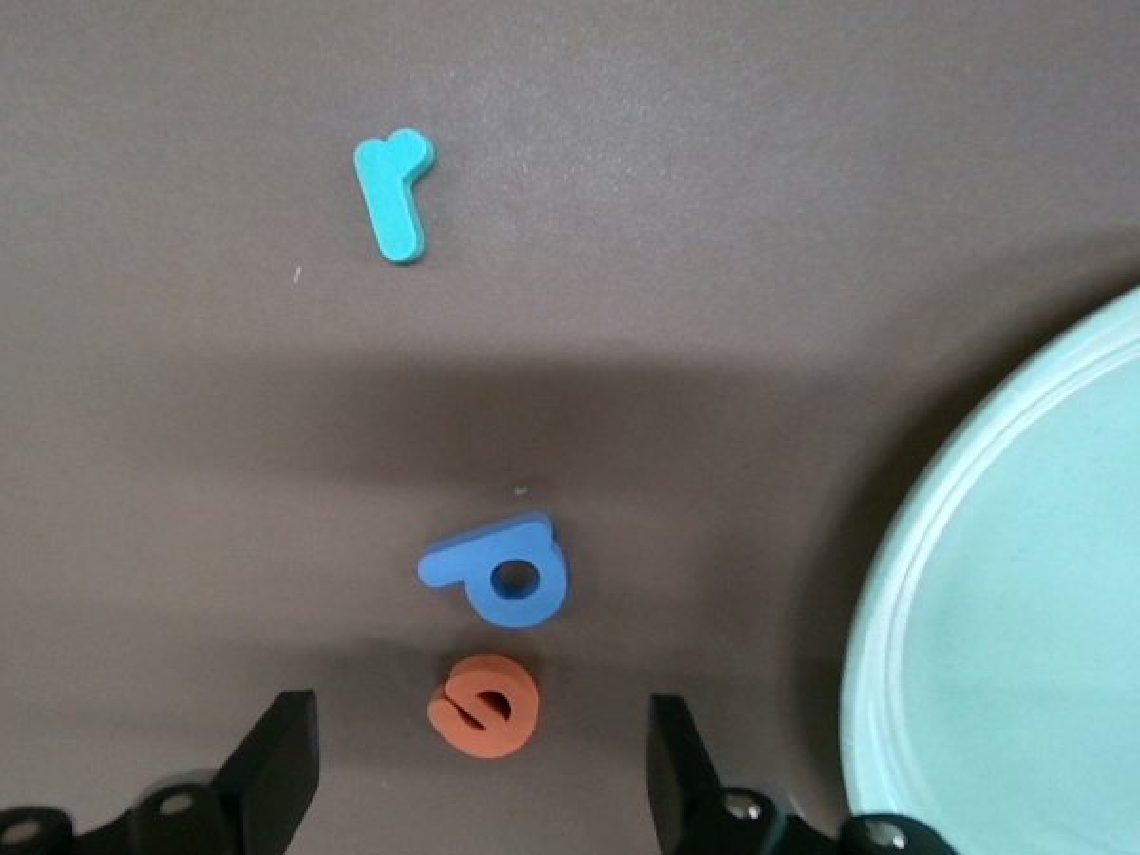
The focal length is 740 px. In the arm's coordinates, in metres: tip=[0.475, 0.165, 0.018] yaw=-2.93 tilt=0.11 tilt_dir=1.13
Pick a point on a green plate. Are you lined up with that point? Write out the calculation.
Green plate: at (1026, 648)
Spot straight below the gripper: (497, 686)
Error right in the picture ≈ 0.127 m
Error up in the picture ≈ 0.011 m
Picture right, in the arm's axes = (cos(yaw), sin(yaw)) = (cos(-2.93), sin(-2.93)) = (-0.978, -0.210)
Picture up, in the arm's axes = (-sin(yaw), cos(yaw)) = (0.210, -0.978)
Move = error right × picture right + error up × picture up = 0.127 × (-0.978, -0.210) + 0.011 × (0.210, -0.978) = (-0.122, -0.037) m
New position = tip + move = (0.475, 0.165) + (-0.122, -0.037) = (0.353, 0.128) m
Length of the move = √((-0.122)² + (-0.037)²) = 0.127 m
Lined up (within 0.02 m)? 0.127 ≥ 0.02, so no
